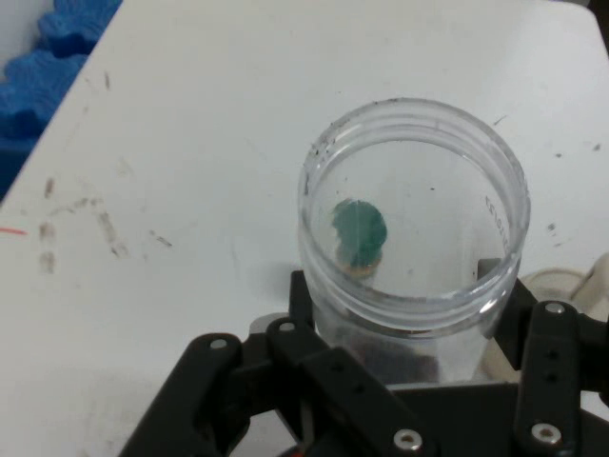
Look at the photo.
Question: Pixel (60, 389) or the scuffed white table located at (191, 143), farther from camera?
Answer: Probably the scuffed white table located at (191, 143).

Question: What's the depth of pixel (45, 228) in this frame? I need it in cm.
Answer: It's about 48.3 centimetres away.

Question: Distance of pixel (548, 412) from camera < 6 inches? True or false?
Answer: true

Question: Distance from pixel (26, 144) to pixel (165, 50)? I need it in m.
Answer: The distance is about 0.186 metres.

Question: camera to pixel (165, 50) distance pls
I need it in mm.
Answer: I'd estimate 639 millimetres.

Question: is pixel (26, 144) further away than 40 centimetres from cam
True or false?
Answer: true

